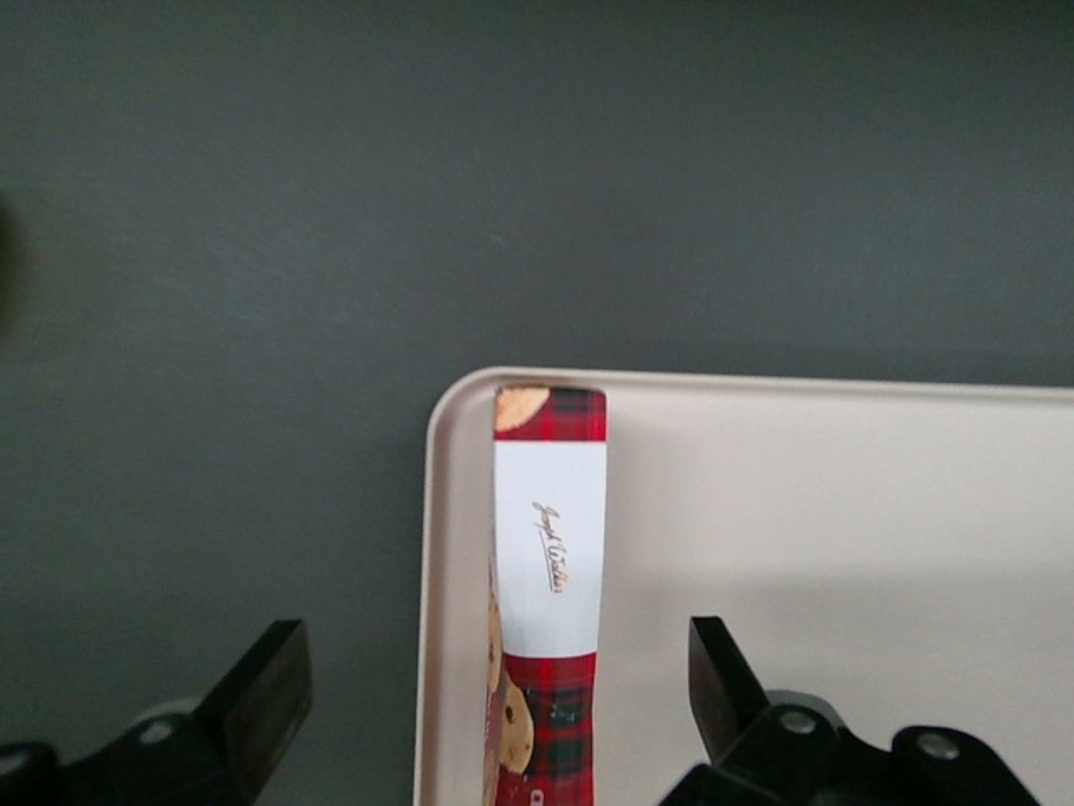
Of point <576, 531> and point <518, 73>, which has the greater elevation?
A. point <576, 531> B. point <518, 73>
A
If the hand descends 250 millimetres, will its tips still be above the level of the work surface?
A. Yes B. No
B
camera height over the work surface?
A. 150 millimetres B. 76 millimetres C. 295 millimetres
C
